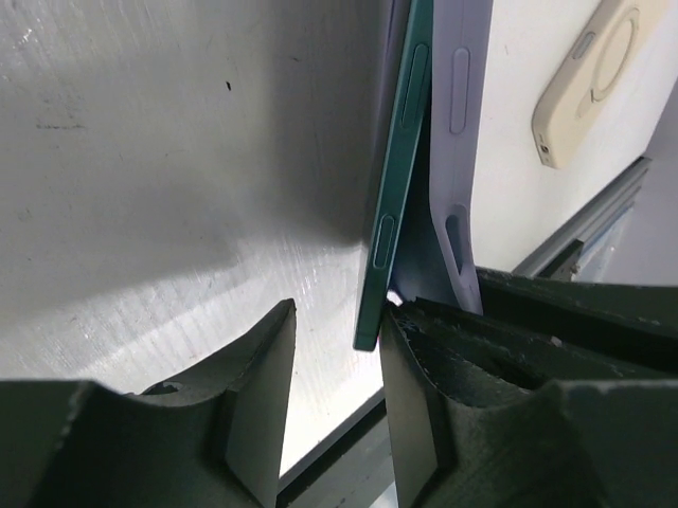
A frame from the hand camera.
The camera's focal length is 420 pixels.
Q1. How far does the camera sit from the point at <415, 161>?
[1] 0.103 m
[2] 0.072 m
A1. [1]

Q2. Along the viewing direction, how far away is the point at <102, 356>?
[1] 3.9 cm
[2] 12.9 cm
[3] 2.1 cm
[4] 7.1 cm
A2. [2]

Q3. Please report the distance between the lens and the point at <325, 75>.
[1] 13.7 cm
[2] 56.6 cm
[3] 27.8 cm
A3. [1]

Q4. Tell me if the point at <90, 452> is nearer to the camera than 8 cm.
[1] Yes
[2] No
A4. [1]

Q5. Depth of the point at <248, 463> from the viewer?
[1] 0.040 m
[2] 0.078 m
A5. [2]

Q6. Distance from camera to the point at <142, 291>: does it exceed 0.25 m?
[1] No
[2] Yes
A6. [1]

